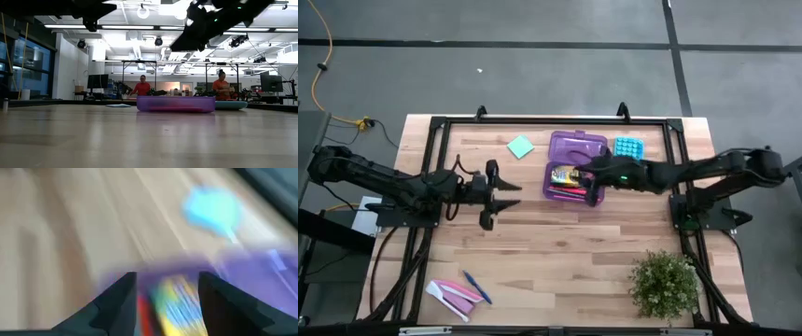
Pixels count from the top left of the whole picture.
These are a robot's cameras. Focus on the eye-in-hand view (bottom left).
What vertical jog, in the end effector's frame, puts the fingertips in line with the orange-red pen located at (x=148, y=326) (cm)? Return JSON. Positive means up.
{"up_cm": -13.1}
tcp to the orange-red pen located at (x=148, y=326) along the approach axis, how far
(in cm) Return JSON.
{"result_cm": 12.0}
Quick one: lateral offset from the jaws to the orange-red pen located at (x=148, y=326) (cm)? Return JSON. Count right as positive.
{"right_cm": -1.2}
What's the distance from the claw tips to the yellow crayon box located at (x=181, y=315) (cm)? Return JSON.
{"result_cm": 18.4}
